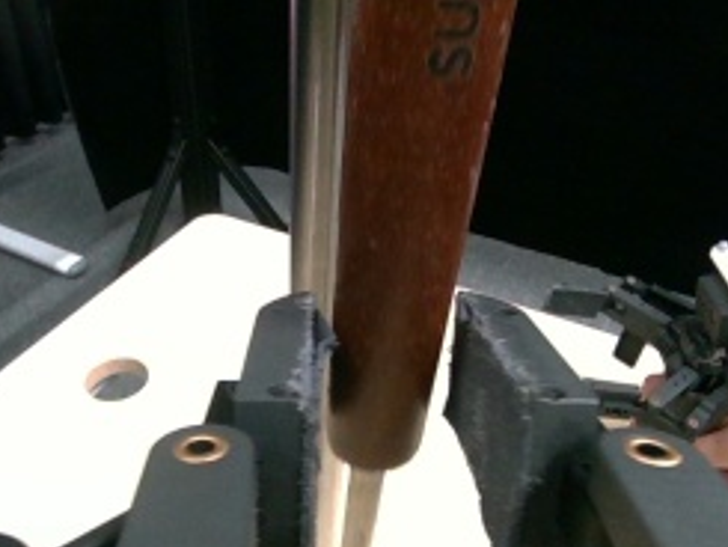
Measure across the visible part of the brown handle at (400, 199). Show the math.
True size ≈ 1.7 cm
Endpoints: (342, 188), (468, 214)
Size in pixels = sqrt((468 - 342)^2 + (214 - 188)^2) = 129 px
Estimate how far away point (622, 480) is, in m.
0.064
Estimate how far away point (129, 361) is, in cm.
52.9
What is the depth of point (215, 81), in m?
1.517
